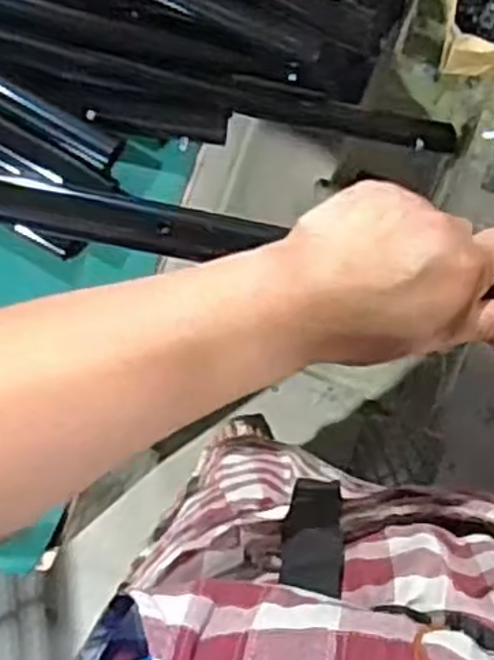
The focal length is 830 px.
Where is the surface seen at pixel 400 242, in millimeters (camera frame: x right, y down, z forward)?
(70, -39, 376)

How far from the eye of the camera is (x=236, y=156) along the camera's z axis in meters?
1.41

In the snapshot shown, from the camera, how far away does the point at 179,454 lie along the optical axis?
4.441 feet

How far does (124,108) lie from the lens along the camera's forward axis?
0.60 meters

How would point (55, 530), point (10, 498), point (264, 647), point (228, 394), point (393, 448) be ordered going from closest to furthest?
point (264, 647) → point (10, 498) → point (228, 394) → point (55, 530) → point (393, 448)

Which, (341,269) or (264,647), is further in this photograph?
(341,269)

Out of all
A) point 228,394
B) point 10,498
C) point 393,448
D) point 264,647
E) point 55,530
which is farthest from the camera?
point 393,448

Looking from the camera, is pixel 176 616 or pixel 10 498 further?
pixel 10 498

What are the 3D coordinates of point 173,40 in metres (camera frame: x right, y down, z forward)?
(-0.045, -0.189, 0.589)

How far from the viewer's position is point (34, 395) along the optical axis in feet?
1.02

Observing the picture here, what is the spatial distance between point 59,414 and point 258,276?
0.10 m

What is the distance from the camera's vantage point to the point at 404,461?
1.27 meters

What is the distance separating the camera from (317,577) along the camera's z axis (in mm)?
370

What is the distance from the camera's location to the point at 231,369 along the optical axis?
34.3cm

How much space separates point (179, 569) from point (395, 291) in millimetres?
205

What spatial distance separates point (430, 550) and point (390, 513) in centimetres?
5.2

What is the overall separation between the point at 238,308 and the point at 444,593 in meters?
0.16

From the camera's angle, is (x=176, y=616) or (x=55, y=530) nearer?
(x=176, y=616)

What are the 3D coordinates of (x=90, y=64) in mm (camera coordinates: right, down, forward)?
(-102, -175, 603)

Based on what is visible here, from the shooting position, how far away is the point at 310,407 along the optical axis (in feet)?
4.64

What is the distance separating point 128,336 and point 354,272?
104mm

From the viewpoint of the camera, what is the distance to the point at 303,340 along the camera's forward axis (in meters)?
0.36
